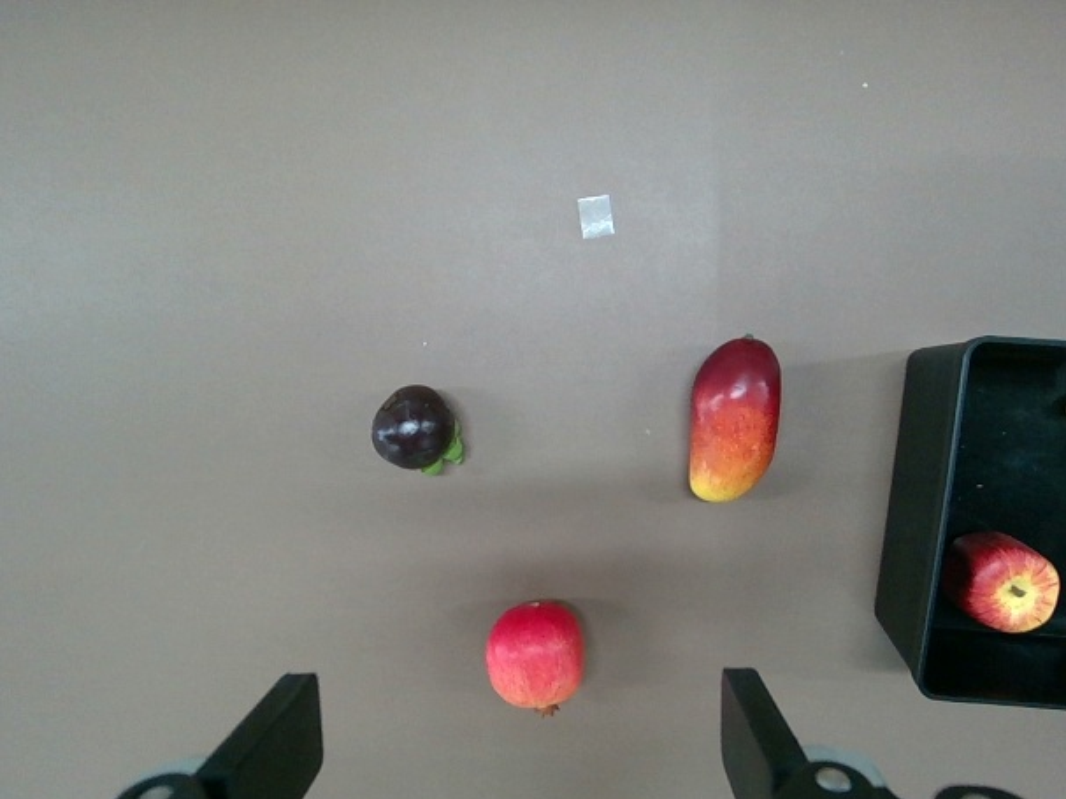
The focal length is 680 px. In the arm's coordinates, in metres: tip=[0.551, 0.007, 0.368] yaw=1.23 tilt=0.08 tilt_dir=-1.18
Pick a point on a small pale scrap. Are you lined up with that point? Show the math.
Small pale scrap: pixel (594, 209)
Where the gripper would land: (584, 439)
Error right in the picture ≈ 0.010 m
Error up in the picture ≈ 0.173 m
Picture right, in the arm's axes = (cos(yaw), sin(yaw)) = (cos(1.23), sin(1.23)) = (0.334, 0.942)
Picture up, in the arm's axes = (-sin(yaw), cos(yaw)) = (-0.942, 0.334)
Move = error right × picture right + error up × picture up = 0.010 × (0.334, 0.942) + 0.173 × (-0.942, 0.334) = (-0.160, 0.067) m
New position = tip + move = (0.551, 0.007) + (-0.160, 0.067) = (0.391, 0.074) m
Length of the move = √((-0.160)² + 0.067²) = 0.173 m
Lined up (within 0.02 m)? 0.173 ≥ 0.02, so no
